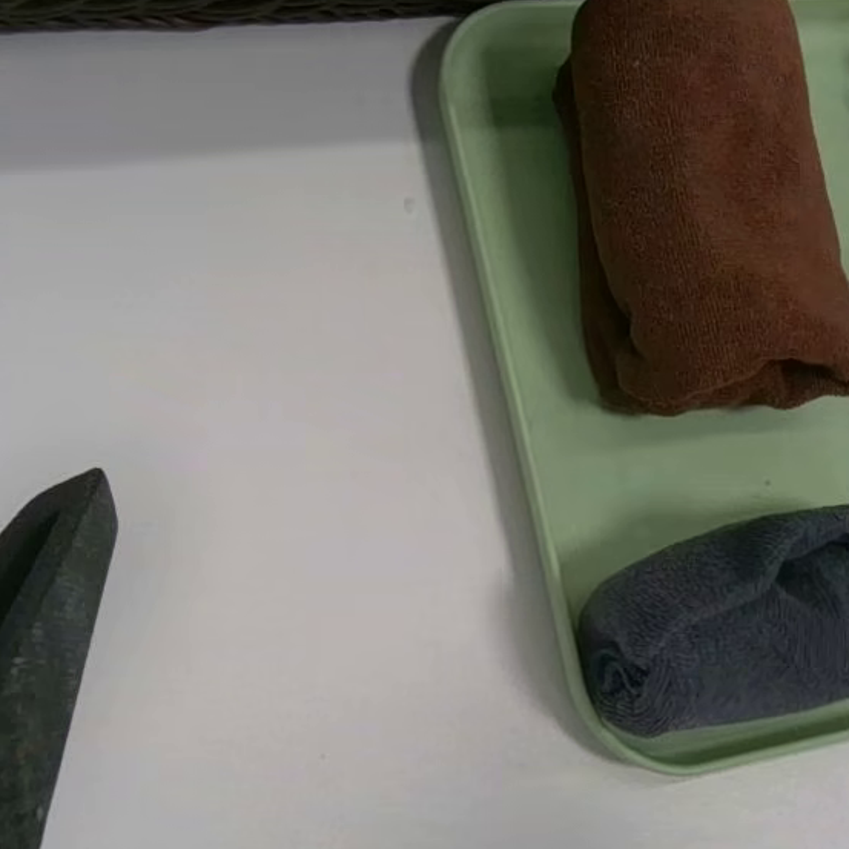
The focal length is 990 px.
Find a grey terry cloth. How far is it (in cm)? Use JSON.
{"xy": [734, 630], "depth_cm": 26.9}
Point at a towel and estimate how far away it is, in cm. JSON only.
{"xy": [720, 327], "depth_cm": 28.6}
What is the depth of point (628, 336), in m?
0.316
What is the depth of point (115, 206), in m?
0.316
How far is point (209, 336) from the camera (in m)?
0.313
